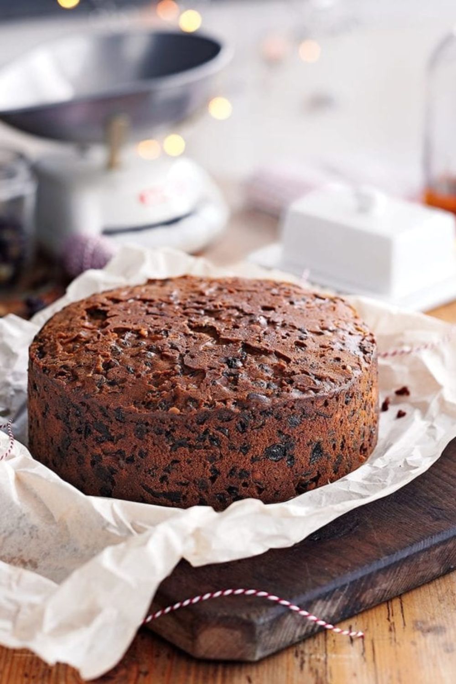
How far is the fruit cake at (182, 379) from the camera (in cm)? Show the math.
Opposite edges: (28, 392), (377, 392)
Actual size ~ 23.5 cm
Size in the image = 377 - 28 = 349 px
Focal length ~ 1630 px
Distance from the camera = focal length * actual size / size in the image = 1630 * 23.5 / 349 = 109.8 cm
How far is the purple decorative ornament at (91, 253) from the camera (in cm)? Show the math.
Opposite edges: (62, 254), (114, 254)
Actual size ~ 4.6 cm
Size in the image = 114 - 62 = 52 px
Distance from the camera = focal length * actual size / size in the image = 1630 * 4.6 / 52 = 144.2 cm
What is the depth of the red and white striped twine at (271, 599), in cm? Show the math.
Opposite edges: (145, 618), (364, 633)
Actual size ~ 13.8 cm
Size in the image = sqrt((364 - 145)**2 + (633 - 618)**2) = 220 px
Distance from the camera = focal length * actual size / size in the image = 1630 * 13.8 / 220 = 102.2 cm
